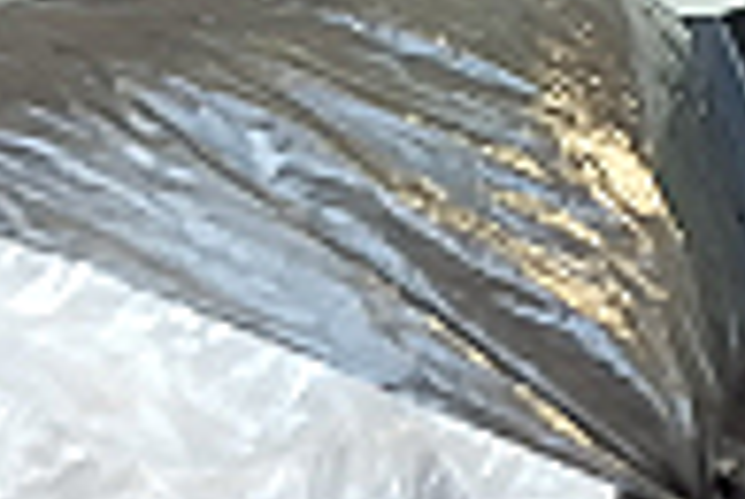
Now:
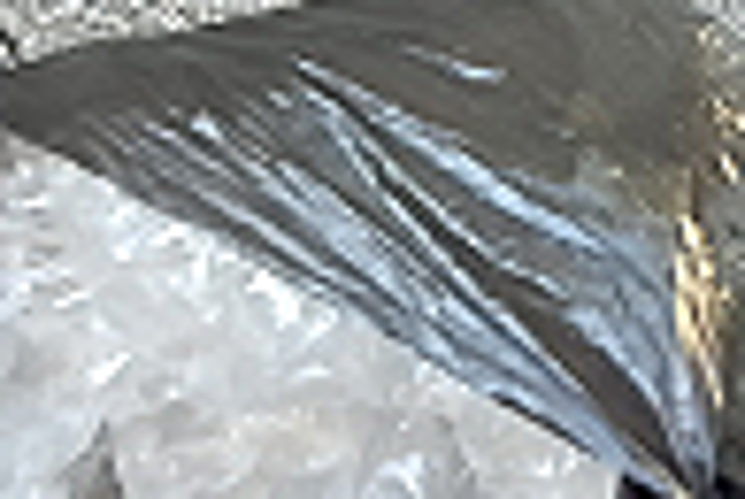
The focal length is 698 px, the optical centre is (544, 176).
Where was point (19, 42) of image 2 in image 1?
out of view
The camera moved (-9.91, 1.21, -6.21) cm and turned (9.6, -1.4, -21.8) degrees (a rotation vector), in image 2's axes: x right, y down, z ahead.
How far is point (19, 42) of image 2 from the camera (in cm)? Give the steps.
In image 1: out of view, so can't triangulate
Depth ≈ 71.5 cm
